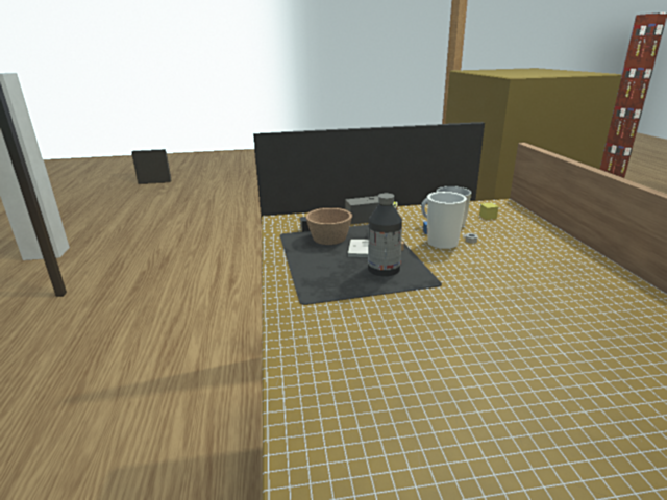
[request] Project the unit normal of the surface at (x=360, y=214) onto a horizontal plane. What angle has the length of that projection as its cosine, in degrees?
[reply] 0°
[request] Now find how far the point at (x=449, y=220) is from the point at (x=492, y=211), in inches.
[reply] 10 inches
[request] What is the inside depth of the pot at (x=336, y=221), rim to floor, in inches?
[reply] 2 inches
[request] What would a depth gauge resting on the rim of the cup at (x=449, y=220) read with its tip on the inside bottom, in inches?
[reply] 4 inches
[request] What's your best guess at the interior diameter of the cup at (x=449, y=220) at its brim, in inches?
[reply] 3 inches
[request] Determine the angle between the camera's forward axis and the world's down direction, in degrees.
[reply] 65°
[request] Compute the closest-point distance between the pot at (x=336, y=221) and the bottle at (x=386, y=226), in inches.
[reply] 5 inches
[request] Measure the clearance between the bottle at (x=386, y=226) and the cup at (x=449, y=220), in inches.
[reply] 5 inches
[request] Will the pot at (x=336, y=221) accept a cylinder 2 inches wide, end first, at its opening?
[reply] yes
